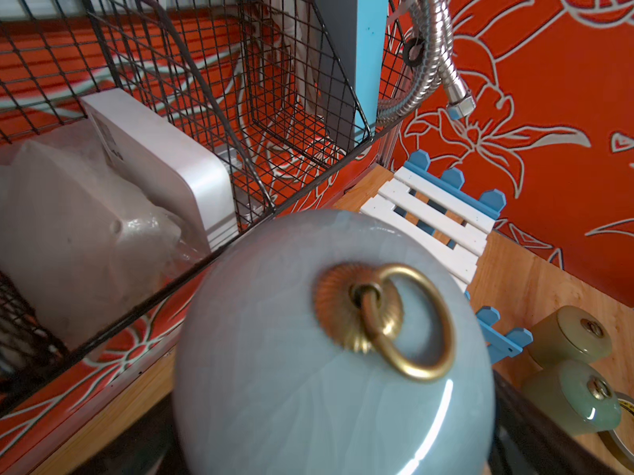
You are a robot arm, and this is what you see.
teleop check: sideways distance from claw to the sage green canister seen at (568,390)? right by 30.2 cm
What advance is still needed to bring the fingertips level with the sage green canister seen at (568,390)? ~16.3 cm
